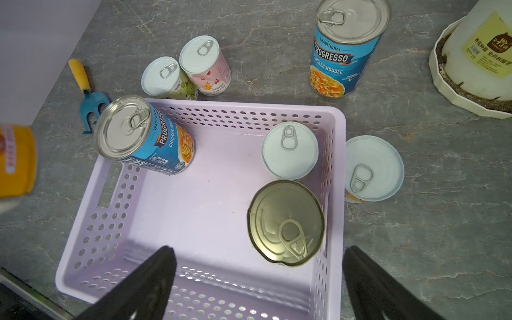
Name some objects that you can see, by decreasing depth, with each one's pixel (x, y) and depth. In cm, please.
- blue garden hand fork: [92, 102], 40.1 cm
- white lidded can: [164, 78], 30.9 cm
- small pink can: [202, 58], 30.6 cm
- light purple plastic basket: [199, 212], 29.9 cm
- white lidded can: [290, 150], 23.4 cm
- blue soup can: [130, 130], 22.5 cm
- white lidded can: [374, 171], 21.4 cm
- blue soup can: [347, 32], 21.3 cm
- small green can: [286, 223], 17.3 cm

